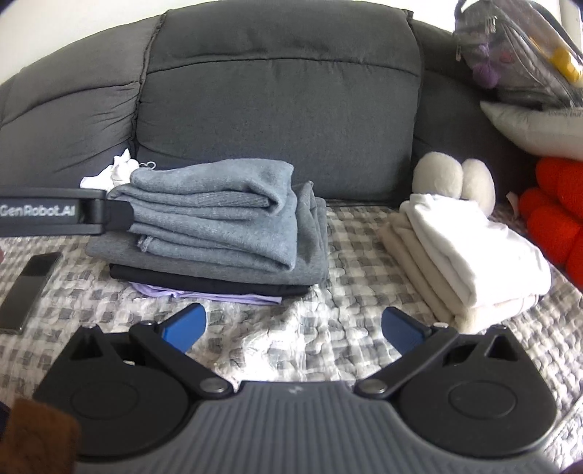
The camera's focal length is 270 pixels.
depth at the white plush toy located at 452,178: 14.7 in.
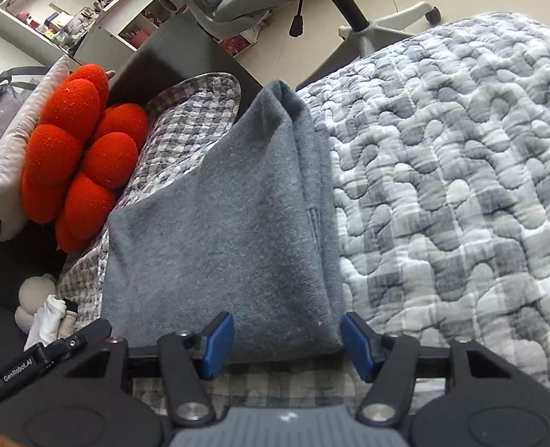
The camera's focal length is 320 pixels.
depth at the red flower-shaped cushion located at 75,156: 21.1 in.
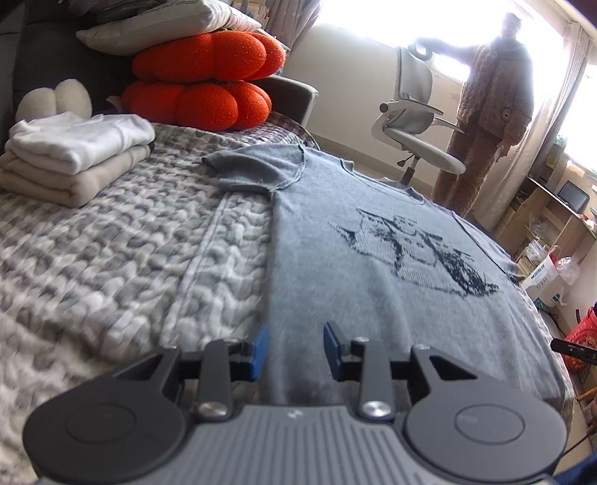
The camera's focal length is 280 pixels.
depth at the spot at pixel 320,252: 10.5 in.
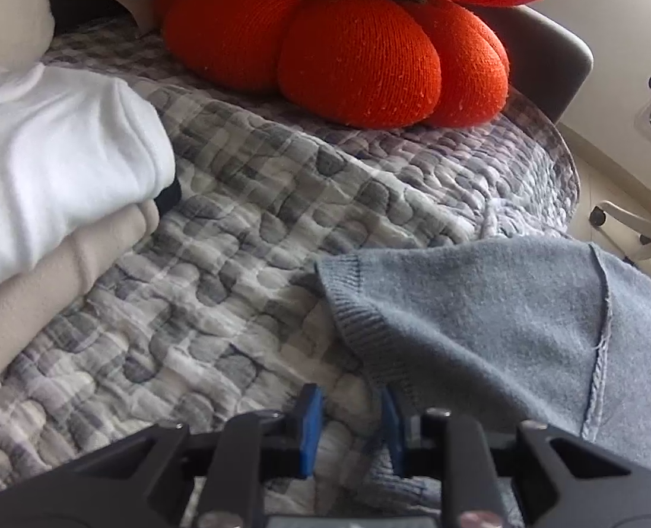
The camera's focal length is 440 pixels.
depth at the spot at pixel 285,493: 5.6 in.
